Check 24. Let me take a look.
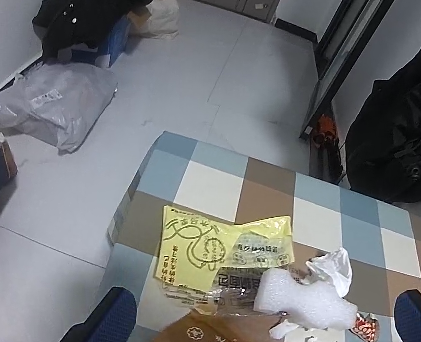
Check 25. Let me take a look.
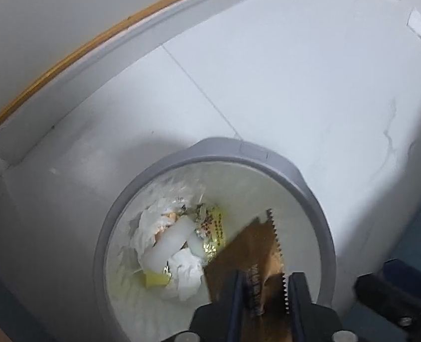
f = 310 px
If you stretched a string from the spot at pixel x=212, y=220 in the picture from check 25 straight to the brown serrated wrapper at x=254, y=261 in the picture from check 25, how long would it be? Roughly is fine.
13 inches
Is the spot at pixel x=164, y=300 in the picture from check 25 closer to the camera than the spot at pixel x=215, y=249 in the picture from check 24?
nope
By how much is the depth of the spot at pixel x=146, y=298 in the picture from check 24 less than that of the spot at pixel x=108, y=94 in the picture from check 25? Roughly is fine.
9 inches
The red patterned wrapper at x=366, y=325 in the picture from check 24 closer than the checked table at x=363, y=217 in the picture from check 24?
yep
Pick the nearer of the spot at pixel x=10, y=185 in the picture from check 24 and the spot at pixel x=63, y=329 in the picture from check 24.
the spot at pixel x=63, y=329 in the picture from check 24
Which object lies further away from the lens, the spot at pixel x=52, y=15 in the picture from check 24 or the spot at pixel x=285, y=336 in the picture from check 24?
the spot at pixel x=52, y=15 in the picture from check 24
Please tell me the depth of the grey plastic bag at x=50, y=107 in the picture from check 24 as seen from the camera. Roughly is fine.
31 inches
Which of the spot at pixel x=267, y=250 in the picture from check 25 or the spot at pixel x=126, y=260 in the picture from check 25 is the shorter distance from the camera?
the spot at pixel x=267, y=250 in the picture from check 25
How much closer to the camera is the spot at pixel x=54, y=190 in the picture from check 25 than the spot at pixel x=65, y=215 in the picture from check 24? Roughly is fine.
11 inches
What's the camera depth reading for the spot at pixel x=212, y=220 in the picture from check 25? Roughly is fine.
17 inches
